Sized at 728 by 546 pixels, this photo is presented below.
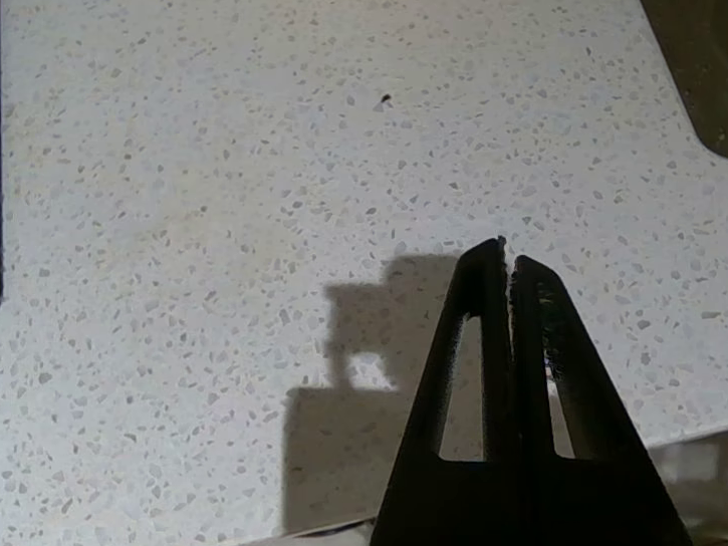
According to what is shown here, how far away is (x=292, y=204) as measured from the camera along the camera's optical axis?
0.285 meters

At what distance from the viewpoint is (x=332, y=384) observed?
251 mm

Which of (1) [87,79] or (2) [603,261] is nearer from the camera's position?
(2) [603,261]

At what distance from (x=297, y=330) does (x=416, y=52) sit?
14.1 cm

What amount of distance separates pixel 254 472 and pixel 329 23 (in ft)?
0.683

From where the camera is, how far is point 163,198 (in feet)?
0.971

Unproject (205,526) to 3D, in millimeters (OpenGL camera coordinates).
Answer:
(-57, -92, -240)

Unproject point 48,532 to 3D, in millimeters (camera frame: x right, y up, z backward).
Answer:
(-114, -95, -247)

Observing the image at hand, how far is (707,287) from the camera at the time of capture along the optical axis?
9.46 inches

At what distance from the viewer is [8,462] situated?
261 millimetres

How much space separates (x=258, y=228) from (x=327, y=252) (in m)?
0.033

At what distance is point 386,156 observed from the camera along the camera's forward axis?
0.286 m

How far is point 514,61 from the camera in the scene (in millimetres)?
294

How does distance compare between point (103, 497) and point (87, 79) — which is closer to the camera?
point (103, 497)

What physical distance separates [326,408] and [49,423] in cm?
10.9

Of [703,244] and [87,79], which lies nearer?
[703,244]

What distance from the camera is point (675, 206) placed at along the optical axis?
25.5 centimetres

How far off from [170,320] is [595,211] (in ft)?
0.588

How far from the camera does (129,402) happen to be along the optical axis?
26.2 centimetres

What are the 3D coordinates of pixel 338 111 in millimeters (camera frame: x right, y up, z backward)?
(-10, 72, -299)

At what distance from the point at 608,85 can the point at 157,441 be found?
0.784 ft
